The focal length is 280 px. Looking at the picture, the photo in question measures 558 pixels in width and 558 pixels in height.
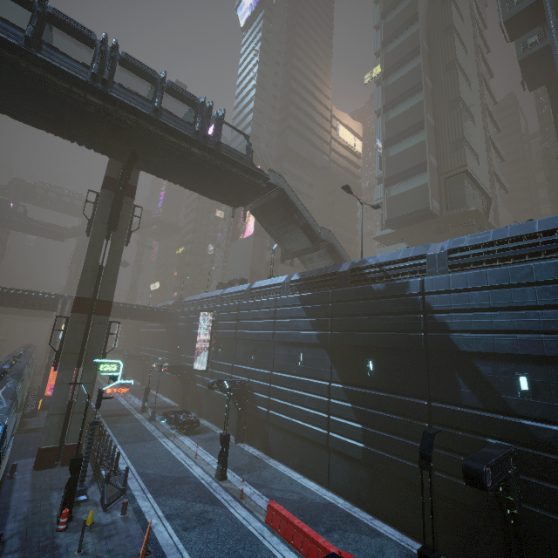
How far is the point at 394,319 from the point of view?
15.1 meters

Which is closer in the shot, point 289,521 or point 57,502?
point 289,521

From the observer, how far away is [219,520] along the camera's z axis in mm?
12812

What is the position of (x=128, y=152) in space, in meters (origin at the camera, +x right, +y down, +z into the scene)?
(-10.26, -8.65, 19.03)

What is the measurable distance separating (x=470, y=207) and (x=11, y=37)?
39.1 metres

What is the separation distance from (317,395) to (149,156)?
20.0m

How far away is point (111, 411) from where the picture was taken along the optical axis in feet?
97.1

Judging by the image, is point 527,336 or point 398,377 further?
point 398,377

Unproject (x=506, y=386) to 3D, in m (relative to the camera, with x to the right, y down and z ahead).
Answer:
(9.11, 4.30, 11.15)

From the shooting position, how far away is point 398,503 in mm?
13328

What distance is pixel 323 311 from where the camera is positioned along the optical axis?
753 inches

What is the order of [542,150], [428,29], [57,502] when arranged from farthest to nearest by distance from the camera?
[542,150]
[428,29]
[57,502]

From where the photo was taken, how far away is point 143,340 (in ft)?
173

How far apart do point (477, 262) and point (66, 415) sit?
25042 mm

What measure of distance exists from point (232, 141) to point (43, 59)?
49.6 m

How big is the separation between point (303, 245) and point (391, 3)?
45.3m

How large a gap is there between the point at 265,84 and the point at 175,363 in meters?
56.4

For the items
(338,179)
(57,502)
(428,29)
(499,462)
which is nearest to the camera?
(499,462)

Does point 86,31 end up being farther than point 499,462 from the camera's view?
Yes

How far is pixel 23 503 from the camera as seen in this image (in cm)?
1305

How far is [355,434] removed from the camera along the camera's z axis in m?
15.5

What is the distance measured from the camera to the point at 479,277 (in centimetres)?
1244

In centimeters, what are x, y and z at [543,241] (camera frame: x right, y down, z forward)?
(1097, -154, 1156)
